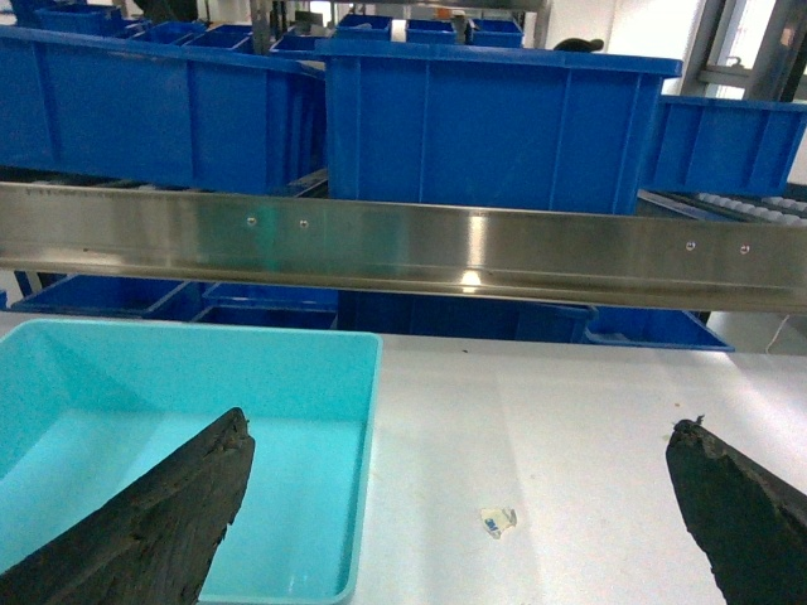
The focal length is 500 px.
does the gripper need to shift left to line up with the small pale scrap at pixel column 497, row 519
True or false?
False
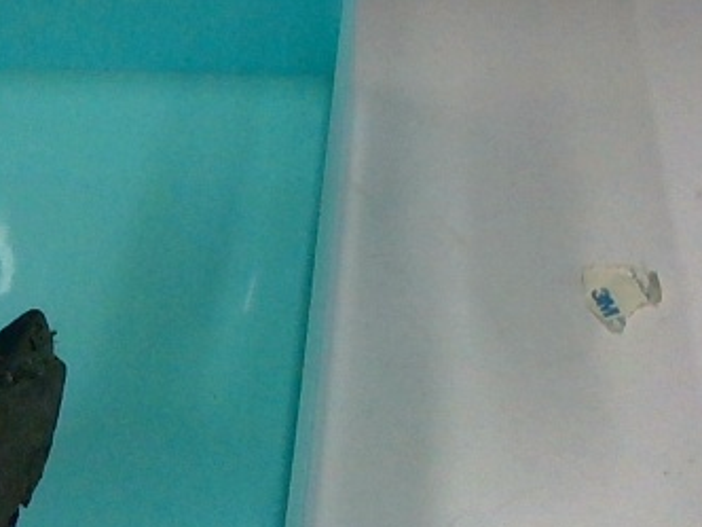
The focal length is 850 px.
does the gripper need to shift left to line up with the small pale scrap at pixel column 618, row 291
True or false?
False
